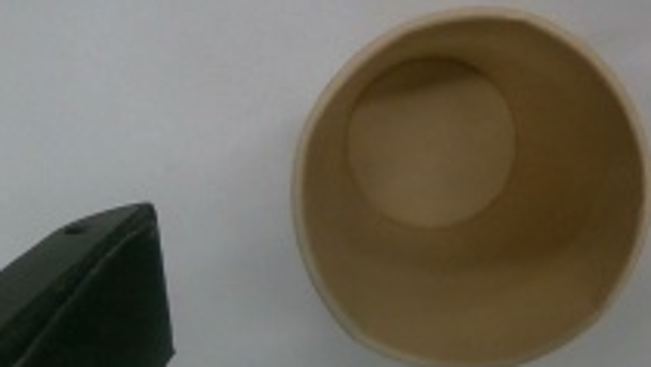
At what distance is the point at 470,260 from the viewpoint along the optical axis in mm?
182

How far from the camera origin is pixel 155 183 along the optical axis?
0.21 meters

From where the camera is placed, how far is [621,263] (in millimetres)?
132

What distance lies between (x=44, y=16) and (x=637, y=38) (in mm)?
178

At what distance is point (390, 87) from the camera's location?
0.668 ft

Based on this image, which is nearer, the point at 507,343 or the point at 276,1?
the point at 507,343

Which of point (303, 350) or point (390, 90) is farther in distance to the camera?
point (303, 350)

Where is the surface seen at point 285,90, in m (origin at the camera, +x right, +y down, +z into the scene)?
(-0.011, -0.028, 0.207)

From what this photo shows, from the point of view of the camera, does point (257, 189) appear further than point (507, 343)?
Yes

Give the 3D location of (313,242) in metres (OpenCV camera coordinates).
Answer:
(-0.002, 0.012, 0.136)

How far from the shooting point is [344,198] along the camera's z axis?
18.9cm

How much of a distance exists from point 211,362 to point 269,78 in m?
0.10

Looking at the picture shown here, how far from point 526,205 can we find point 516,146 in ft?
0.08

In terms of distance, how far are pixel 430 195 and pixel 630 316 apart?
8.4cm

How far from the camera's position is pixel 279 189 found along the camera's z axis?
214mm

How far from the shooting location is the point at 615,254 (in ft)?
0.45

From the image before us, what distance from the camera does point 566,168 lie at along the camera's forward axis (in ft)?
0.56
